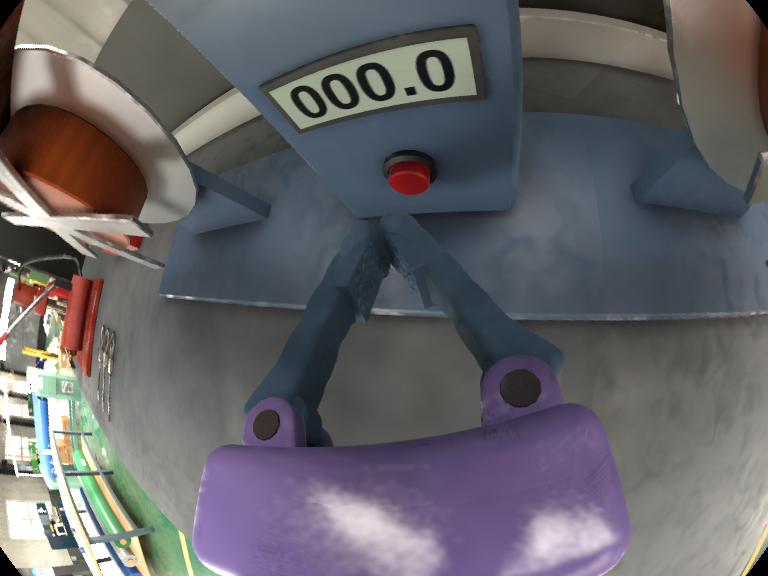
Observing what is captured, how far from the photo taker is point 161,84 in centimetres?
30.4

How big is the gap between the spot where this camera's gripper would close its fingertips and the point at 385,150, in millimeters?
47

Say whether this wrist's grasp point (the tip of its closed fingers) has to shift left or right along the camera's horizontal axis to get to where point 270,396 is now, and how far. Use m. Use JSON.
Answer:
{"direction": "left", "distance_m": 0.034}

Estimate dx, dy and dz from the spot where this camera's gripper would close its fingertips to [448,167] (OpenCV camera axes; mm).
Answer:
(34, -42, 4)

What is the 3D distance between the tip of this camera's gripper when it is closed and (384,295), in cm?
6.2

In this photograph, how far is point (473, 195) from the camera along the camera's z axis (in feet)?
0.524

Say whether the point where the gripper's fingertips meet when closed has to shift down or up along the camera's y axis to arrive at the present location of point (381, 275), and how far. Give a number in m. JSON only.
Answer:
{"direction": "down", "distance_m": 0.018}

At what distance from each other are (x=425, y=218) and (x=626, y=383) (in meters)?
0.185

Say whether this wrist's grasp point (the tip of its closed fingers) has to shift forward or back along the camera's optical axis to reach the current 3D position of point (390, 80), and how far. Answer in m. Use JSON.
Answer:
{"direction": "back", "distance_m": 0.049}

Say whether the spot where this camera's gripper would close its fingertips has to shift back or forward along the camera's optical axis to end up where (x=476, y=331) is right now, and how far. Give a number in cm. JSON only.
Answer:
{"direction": "back", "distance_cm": 6.2}

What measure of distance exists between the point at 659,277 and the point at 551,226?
3.54 inches

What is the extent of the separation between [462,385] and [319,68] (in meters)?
0.187

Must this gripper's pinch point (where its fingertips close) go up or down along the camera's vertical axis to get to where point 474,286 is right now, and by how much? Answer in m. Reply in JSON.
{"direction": "down", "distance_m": 0.023}

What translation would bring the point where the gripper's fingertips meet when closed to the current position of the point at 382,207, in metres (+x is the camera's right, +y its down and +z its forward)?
(-0.001, -0.033, 0.055)

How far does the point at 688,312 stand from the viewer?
10.8 centimetres

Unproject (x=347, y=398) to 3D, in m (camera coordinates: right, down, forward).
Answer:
(-0.027, 0.081, 0.193)

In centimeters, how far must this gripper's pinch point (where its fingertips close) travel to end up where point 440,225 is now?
7.0

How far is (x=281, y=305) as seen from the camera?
22.1 centimetres

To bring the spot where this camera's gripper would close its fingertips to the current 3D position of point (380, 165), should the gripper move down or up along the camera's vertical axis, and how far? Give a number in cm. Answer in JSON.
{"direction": "up", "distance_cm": 4.4}

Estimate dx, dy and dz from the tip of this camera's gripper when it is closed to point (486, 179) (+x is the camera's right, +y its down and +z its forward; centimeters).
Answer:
(5.7, -3.8, 0.8)
